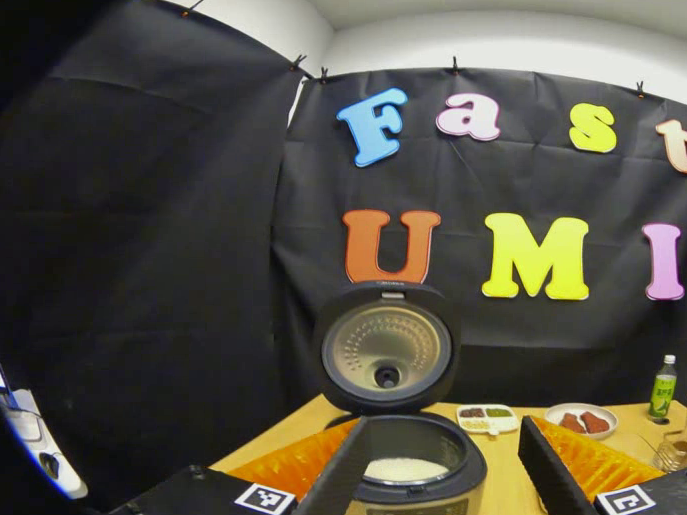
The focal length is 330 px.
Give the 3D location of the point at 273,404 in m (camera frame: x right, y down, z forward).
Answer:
(-0.300, 0.578, 1.040)

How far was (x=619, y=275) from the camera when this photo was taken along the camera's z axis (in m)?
0.715

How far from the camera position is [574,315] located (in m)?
0.767

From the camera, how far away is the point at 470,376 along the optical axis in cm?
87.2

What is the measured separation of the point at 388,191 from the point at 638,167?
910mm

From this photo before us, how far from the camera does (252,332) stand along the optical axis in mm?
1030

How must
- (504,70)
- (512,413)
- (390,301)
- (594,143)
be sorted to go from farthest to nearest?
(504,70)
(594,143)
(512,413)
(390,301)

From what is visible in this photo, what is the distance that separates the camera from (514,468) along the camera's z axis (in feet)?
1.382

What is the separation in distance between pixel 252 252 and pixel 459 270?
0.690m

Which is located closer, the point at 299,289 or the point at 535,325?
the point at 535,325

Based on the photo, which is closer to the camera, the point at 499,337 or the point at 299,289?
the point at 499,337

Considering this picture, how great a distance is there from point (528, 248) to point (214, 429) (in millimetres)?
1232

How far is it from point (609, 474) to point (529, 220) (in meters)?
0.994

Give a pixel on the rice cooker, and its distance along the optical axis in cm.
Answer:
(412, 495), 26.7 cm

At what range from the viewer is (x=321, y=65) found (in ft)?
4.081

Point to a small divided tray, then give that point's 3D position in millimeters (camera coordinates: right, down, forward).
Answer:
[488,414], at (347, 468, 670)

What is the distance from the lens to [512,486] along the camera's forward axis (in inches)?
14.38

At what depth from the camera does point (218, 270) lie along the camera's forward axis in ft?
3.167

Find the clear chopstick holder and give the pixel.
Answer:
(680,449)

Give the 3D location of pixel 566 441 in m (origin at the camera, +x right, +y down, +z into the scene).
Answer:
(0.084, 0.087, 0.085)
